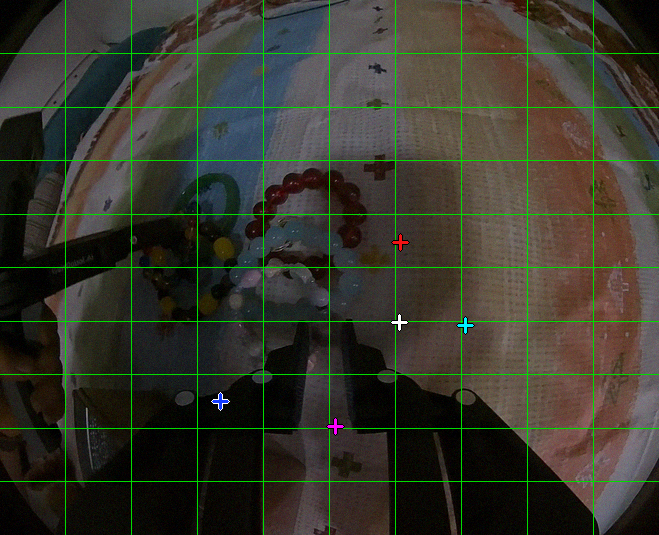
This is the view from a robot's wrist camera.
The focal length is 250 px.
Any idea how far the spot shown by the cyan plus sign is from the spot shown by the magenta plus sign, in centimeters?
8.3 cm
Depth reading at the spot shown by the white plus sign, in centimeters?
11.9 cm
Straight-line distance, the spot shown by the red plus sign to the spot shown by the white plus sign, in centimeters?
4.2 cm
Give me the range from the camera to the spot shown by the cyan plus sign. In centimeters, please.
11.1 cm
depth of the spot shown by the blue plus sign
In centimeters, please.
6.5 cm
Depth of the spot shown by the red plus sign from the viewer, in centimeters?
13.0 cm
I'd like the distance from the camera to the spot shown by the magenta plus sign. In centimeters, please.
11.2 cm
